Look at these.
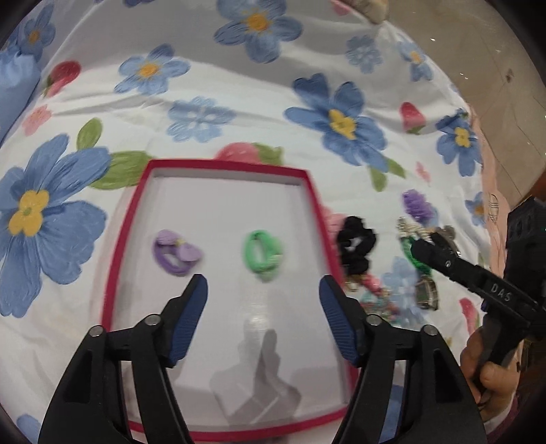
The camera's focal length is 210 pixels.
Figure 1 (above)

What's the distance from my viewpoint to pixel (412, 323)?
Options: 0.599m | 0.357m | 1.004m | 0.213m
0.213m
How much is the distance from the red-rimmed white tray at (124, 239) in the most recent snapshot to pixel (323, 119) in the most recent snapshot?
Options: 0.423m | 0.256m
0.423m
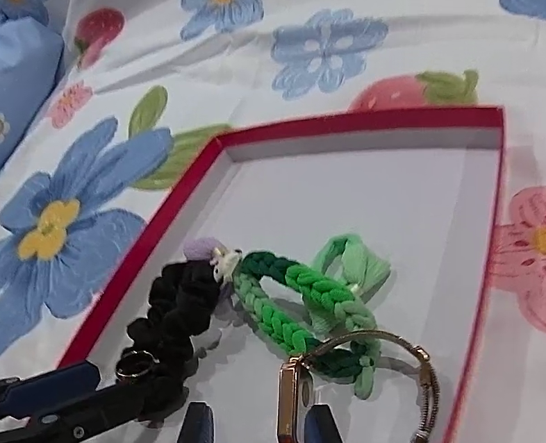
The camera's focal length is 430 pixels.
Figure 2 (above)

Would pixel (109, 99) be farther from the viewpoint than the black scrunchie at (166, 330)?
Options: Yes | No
Yes
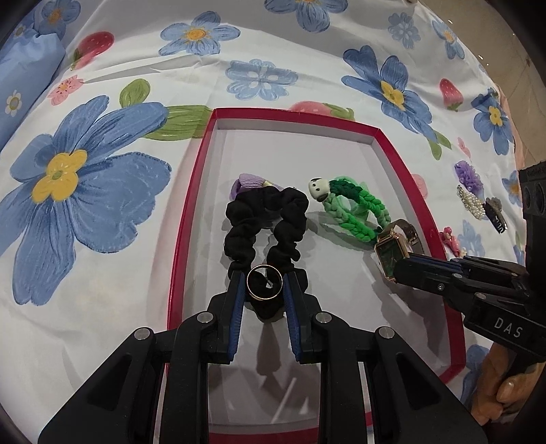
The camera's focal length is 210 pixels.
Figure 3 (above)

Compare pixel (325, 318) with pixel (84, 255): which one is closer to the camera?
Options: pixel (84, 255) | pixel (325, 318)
pixel (325, 318)
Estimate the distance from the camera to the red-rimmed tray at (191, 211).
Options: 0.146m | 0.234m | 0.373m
0.146m
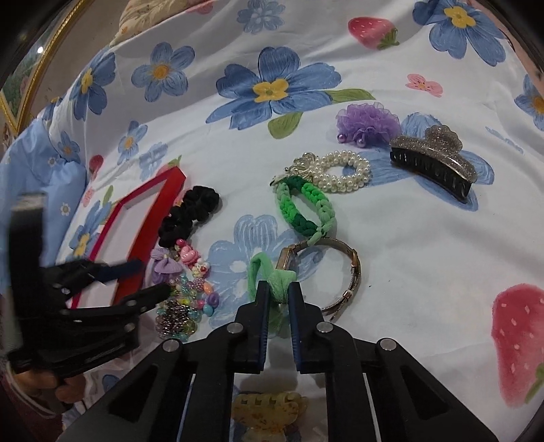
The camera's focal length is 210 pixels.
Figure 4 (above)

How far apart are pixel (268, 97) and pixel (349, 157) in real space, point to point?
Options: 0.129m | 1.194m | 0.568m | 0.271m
0.271m
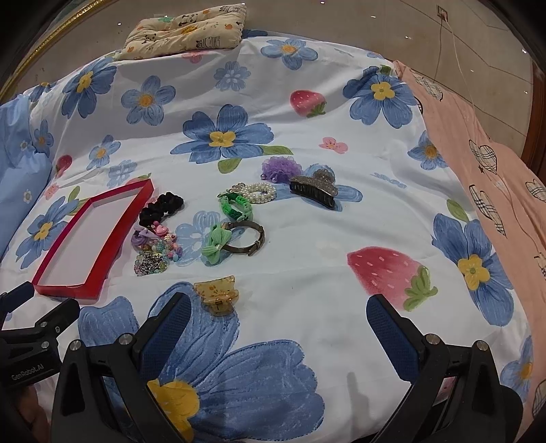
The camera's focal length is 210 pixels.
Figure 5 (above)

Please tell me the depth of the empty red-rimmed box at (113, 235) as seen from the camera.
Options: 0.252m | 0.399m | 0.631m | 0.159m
0.252m
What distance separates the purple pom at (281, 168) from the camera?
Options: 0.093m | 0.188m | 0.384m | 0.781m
0.384m
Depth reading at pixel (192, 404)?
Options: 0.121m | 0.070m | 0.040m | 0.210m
0.121m
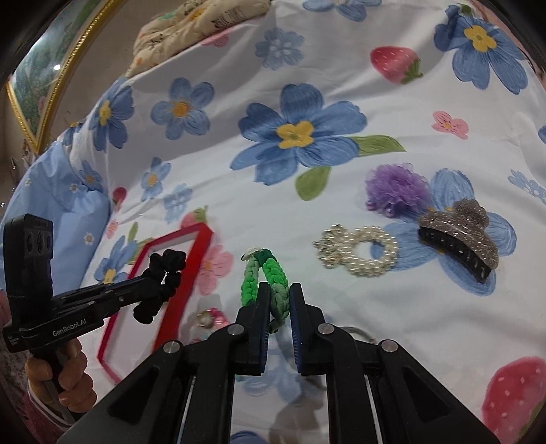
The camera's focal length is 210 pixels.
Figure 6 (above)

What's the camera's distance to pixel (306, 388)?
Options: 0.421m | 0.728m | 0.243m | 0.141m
0.141m
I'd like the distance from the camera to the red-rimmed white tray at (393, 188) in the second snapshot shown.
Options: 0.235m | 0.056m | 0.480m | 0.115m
0.235m
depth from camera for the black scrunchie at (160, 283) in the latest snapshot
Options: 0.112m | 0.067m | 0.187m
0.187m
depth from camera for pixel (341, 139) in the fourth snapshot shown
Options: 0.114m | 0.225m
0.225m
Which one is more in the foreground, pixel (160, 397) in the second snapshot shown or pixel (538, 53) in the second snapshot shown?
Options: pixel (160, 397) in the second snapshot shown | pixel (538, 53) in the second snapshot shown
pixel (160, 397) in the second snapshot shown
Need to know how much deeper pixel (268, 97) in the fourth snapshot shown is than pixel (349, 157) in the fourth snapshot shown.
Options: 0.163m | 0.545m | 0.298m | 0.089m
0.163m
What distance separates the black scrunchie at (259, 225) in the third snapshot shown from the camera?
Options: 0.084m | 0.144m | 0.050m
0.144m
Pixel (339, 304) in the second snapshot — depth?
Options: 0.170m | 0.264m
0.170m
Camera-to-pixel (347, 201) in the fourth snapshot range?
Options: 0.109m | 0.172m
0.172m
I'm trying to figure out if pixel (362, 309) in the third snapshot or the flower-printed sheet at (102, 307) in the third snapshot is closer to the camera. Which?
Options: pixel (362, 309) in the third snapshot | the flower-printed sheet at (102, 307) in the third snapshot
the flower-printed sheet at (102, 307) in the third snapshot
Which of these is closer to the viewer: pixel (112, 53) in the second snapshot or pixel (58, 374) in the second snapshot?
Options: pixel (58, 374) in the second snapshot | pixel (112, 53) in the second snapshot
pixel (58, 374) in the second snapshot
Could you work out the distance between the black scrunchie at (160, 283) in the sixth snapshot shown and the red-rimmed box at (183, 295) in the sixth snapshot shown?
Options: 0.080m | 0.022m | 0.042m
0.080m
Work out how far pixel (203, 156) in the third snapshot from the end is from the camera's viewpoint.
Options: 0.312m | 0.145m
0.312m
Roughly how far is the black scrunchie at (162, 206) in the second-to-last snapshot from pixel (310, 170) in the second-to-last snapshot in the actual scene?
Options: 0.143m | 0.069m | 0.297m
0.297m
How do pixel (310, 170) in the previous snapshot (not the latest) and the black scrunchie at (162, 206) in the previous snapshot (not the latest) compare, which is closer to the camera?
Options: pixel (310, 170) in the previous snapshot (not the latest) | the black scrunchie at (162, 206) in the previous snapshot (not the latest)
the black scrunchie at (162, 206) in the previous snapshot (not the latest)
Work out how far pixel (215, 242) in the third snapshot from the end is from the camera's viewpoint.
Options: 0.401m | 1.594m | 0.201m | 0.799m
0.201m
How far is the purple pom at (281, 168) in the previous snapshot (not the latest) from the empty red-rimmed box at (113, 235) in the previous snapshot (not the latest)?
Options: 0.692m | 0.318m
0.318m
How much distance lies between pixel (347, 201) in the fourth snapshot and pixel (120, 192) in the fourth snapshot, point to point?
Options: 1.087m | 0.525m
0.525m
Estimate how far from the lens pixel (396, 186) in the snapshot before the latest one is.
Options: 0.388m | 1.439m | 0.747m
0.388m
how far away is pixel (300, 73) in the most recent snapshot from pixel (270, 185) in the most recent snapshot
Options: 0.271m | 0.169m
0.271m
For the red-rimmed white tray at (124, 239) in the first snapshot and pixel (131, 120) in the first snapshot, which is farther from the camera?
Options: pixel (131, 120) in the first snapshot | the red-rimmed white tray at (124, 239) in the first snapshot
pixel (131, 120) in the first snapshot
